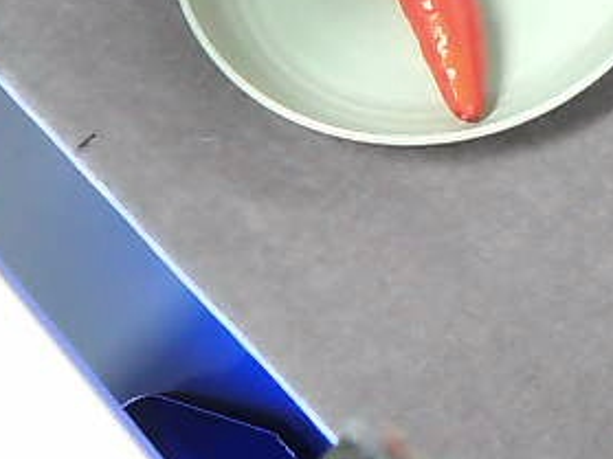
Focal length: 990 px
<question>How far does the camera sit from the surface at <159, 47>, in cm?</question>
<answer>41.1</answer>
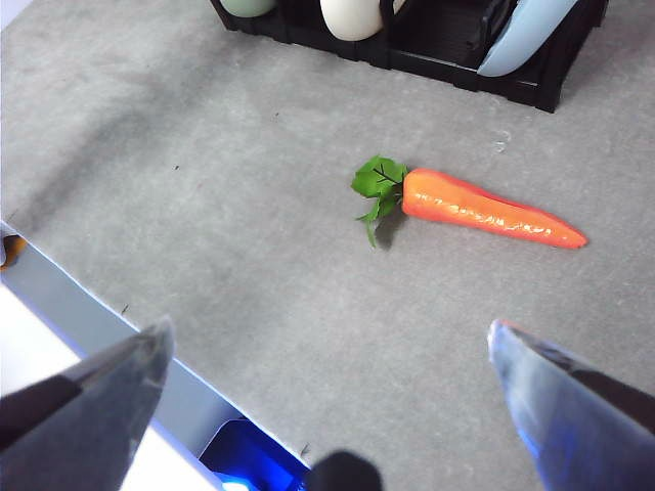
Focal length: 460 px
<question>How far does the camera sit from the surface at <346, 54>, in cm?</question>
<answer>49.0</answer>
